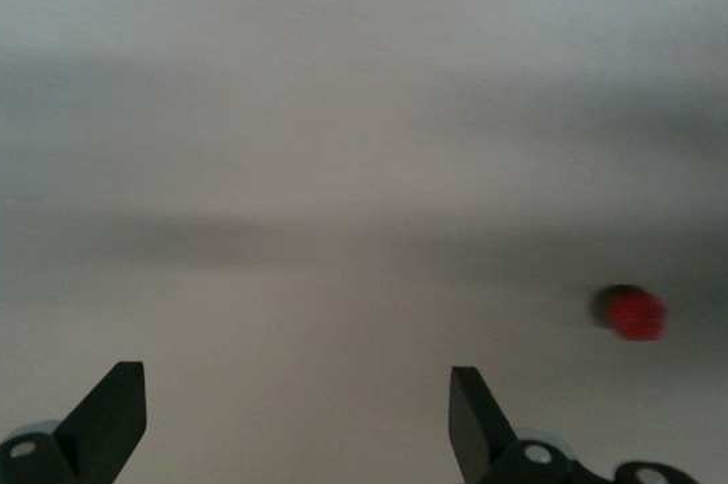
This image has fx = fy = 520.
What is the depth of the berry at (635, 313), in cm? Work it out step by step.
True size ≈ 3.1 cm
Endpoints: (635, 288), (635, 340)
Size in the image = 340 - 288 = 52 px
Depth = focal length * true size / size in the image = 520 * 3.1 / 52 = 31.0 cm
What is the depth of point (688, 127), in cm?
29.4
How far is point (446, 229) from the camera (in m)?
0.311
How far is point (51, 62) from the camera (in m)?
0.286
